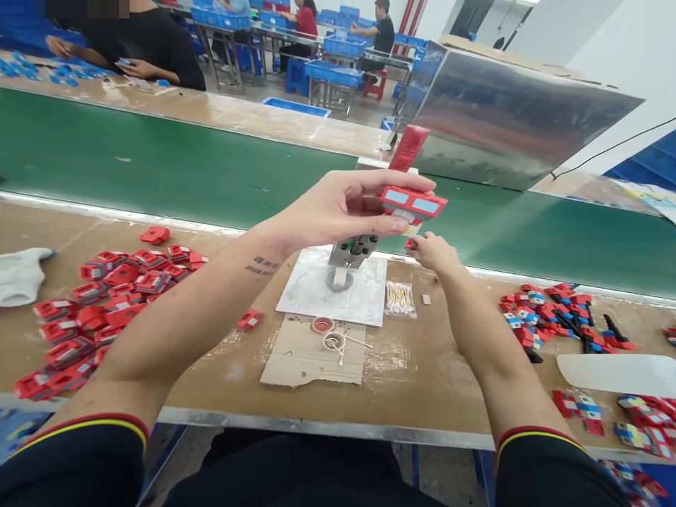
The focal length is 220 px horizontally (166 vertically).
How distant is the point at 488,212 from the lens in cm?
112.3

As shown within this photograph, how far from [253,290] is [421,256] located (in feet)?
1.129

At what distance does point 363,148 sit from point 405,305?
864 mm

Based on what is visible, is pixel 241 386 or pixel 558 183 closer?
pixel 241 386

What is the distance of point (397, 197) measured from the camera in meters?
0.167

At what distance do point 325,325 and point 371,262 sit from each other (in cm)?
20.3

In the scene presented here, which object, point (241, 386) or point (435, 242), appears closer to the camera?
point (241, 386)

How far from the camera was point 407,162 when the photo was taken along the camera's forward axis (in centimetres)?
18.7

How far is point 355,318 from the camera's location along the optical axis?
407 millimetres

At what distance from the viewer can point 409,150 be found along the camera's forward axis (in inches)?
7.10

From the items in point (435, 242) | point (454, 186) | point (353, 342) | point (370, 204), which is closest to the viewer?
point (370, 204)

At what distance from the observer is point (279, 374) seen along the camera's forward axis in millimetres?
347

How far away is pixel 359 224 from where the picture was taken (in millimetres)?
170

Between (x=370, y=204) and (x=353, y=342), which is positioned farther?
(x=353, y=342)

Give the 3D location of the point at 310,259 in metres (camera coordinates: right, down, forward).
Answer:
(-0.060, 0.017, 0.486)

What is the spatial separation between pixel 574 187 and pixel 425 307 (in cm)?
148.2

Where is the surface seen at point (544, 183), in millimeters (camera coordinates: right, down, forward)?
(1041, -466, 1075)

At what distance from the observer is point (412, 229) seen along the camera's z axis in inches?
7.09

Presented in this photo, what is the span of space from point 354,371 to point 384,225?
0.351m

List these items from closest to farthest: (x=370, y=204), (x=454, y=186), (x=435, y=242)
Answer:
(x=370, y=204), (x=435, y=242), (x=454, y=186)

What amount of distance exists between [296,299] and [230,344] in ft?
0.462

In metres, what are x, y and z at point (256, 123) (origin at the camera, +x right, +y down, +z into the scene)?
(-0.330, -0.701, 0.915)

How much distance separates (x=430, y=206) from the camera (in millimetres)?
160
